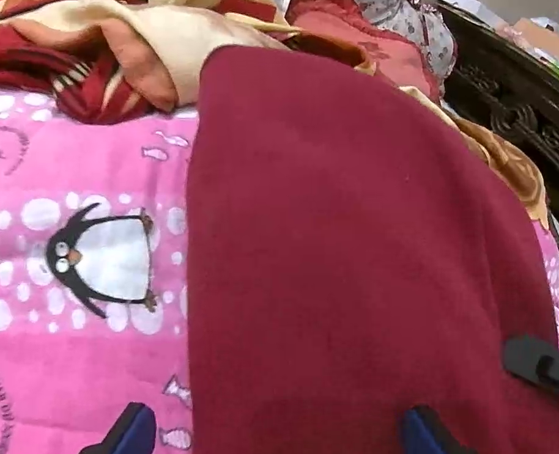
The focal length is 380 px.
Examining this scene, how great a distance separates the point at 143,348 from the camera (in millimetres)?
148

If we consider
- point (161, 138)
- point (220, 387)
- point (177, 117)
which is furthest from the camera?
point (177, 117)

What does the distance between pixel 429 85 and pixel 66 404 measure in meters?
0.90

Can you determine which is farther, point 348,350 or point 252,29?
point 252,29

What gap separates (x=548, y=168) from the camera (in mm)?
860

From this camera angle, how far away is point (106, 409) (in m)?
0.13

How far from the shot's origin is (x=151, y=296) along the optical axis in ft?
0.52

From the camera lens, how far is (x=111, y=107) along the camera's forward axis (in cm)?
20.1

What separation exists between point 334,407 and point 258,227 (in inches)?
2.58

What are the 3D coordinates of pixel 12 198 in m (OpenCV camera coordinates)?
(-0.126, -0.021, 0.146)

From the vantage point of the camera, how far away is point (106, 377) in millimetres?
136

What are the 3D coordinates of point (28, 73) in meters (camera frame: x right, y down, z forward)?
(-0.170, -0.119, 0.204)

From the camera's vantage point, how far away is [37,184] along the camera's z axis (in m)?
0.15

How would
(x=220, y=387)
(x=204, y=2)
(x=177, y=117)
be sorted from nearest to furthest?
(x=220, y=387)
(x=177, y=117)
(x=204, y=2)

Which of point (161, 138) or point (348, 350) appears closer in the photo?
point (348, 350)

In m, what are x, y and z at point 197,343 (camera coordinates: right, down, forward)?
(-0.027, 0.038, 0.116)

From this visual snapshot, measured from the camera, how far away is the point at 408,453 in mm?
95

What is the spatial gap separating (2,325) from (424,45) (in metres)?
1.07

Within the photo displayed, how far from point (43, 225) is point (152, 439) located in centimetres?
10.8

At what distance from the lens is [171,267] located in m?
0.16

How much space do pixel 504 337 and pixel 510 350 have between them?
0.037 feet

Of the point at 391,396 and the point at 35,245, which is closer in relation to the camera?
the point at 391,396

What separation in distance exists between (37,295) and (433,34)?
1.09 meters
